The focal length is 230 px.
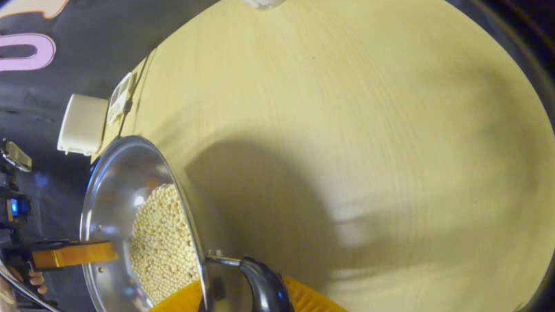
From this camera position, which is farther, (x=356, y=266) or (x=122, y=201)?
(x=122, y=201)

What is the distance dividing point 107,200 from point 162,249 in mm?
116

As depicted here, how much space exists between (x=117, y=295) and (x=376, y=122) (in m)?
0.399

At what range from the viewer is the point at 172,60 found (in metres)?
0.412

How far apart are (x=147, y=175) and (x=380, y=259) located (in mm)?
275

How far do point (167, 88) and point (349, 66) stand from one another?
351 millimetres

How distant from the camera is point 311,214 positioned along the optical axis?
20.5cm

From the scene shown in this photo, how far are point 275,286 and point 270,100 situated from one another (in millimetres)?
223

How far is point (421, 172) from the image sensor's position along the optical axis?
0.164 m

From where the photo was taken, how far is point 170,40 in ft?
1.470

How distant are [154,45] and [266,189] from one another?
1.865ft

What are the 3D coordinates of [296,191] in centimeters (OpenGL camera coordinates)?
(2.0, -4.0, -21.8)

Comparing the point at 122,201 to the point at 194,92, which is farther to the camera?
the point at 194,92

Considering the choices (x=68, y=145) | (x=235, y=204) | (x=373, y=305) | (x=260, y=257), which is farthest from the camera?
(x=68, y=145)

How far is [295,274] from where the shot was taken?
0.197 metres

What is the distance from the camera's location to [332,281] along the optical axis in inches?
6.97

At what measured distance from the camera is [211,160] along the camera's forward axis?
0.932ft

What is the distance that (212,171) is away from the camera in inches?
11.01

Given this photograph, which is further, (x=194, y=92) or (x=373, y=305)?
(x=194, y=92)

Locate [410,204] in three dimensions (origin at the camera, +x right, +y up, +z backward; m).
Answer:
(0.118, -0.042, -0.163)

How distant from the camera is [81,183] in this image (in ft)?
2.409

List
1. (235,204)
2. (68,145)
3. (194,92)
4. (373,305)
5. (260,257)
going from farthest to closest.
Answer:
(68,145), (194,92), (235,204), (260,257), (373,305)

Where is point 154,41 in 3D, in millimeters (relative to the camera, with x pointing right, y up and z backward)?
(-312, 378, -458)
